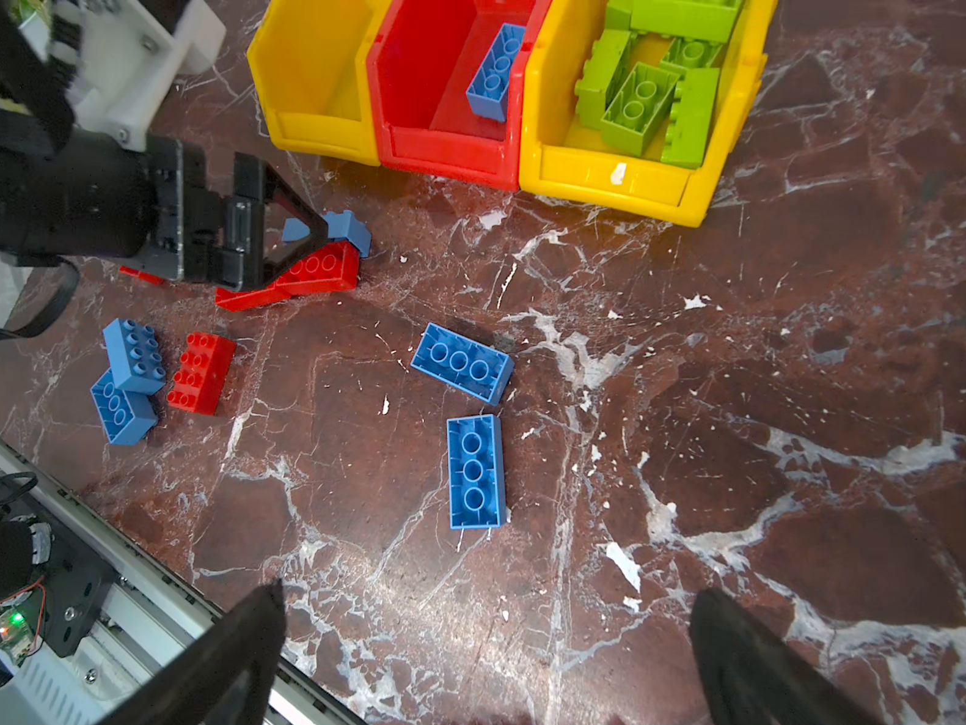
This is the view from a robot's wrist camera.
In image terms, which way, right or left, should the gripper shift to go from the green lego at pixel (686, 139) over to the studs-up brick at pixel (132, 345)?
Left.
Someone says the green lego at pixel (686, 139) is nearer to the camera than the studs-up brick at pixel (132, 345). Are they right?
Yes.
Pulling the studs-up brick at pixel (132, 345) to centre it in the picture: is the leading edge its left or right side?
Right.
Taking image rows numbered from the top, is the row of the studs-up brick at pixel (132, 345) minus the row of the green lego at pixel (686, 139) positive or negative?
Positive.
